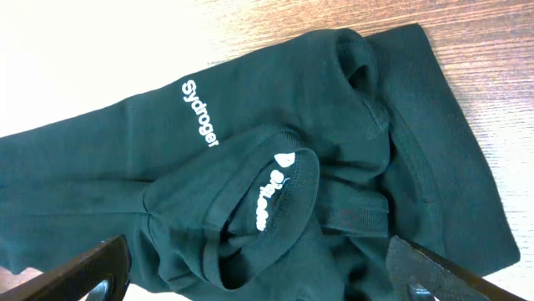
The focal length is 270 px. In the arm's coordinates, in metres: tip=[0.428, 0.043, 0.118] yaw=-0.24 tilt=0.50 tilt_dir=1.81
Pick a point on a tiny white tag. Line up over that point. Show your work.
Tiny white tag: pixel (284, 159)
Where the gripper would land: (304, 194)
Gap right in the image ≈ -0.008 m
Gap up in the image ≈ 0.029 m
Image right, in the arm's axes = (cos(yaw), sin(yaw)) = (cos(-0.24), sin(-0.24)) = (0.971, -0.238)
Image up, in the arm's axes = (-sin(yaw), cos(yaw)) = (0.238, 0.971)
Move = gap right · image right + gap up · image up = -0.008 · (0.971, -0.238) + 0.029 · (0.238, 0.971) = (-0.001, 0.030) m
Target = tip + move = (0.428, 0.043) + (-0.001, 0.030) = (0.427, 0.073) m
Distance to move = √((-0.001)² + 0.030²) = 0.030 m
Lined up before the move (within 0.02 m)? 0.030 ≥ 0.02, so no
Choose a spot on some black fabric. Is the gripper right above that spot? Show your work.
Black fabric: pixel (147, 170)
Where the gripper would land: (304, 194)
Gap right in the image ≈ -0.140 m
Gap up in the image ≈ 0.016 m
Image right, in the arm's axes = (cos(yaw), sin(yaw)) = (cos(-0.24), sin(-0.24)) = (0.971, -0.238)
Image up, in the arm's axes = (-sin(yaw), cos(yaw)) = (0.238, 0.971)
Move = gap right · image right + gap up · image up = -0.140 · (0.971, -0.238) + 0.016 · (0.238, 0.971) = (-0.132, 0.049) m
Target = tip + move = (0.428, 0.043) + (-0.132, 0.049) = (0.296, 0.092) m
Distance to move = √((-0.132)² + 0.049²) = 0.141 m
Lined up (within 0.02 m)? 0.141 ≥ 0.02, so no
